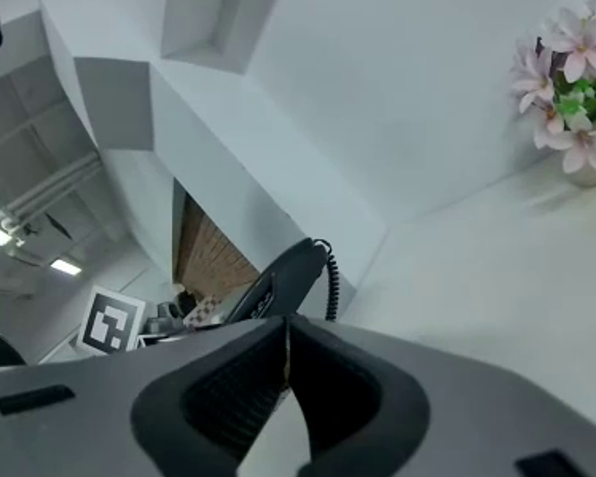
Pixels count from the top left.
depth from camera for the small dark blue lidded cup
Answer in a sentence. I'd need a view that shows the small dark blue lidded cup, and this one doesn't.
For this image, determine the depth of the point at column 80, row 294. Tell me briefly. 161.0 inches, roughly.
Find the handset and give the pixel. column 282, row 268
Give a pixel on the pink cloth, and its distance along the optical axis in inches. I'd need a view that shows the pink cloth, and this one doesn't.
